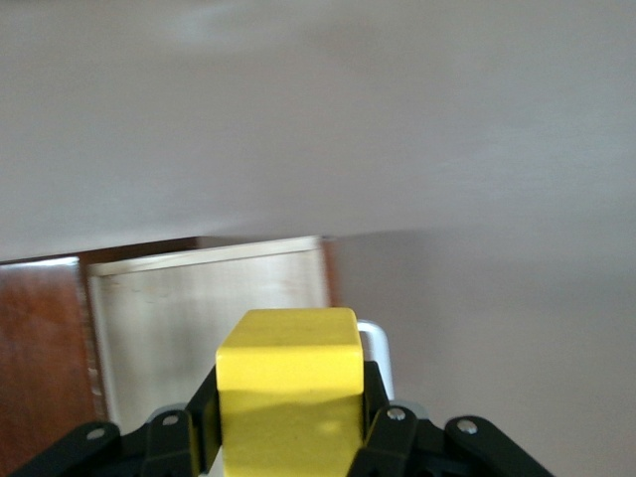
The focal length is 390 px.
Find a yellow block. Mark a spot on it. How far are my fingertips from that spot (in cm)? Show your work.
Where the fingertips would meet: at (295, 380), depth ≈ 16.4 cm
Yellow block: at (290, 378), depth ≈ 13.6 cm
Ahead = object depth − fingertip depth = 13.6 − 16.4 = -2.8 cm
Right of the fingertips ≈ 0.0 cm
Down from the fingertips ≈ -1.1 cm
Straight-line distance = √(ahead² + right² + down²) = √((-2.8)² + 0.0² + (-1.1)²) = 3.0 cm
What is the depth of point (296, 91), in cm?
45.5
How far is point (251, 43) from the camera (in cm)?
45.7
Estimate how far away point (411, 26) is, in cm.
43.5
